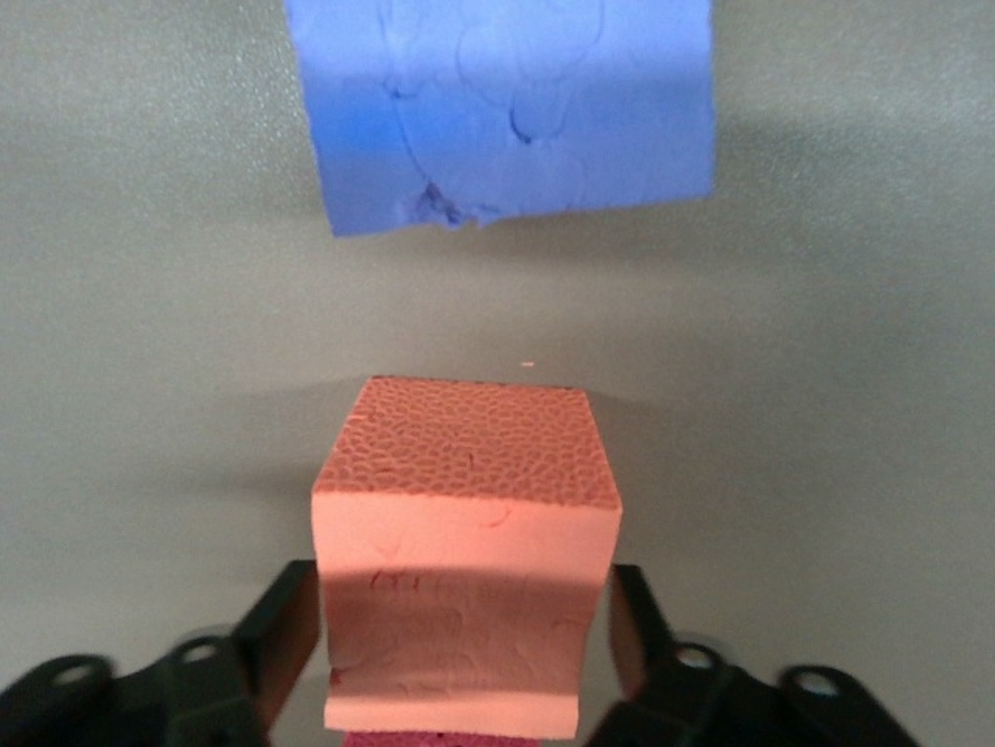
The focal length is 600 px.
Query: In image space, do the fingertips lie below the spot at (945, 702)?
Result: No.
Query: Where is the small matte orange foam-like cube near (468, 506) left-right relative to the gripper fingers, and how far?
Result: Looks like 0.4 centimetres to the right.
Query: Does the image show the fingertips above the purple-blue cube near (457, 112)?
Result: No.
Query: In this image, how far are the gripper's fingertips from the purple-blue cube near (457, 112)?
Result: I'd put it at 12.6 centimetres.
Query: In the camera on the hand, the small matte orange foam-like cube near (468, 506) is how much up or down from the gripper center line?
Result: 4.2 centimetres up.
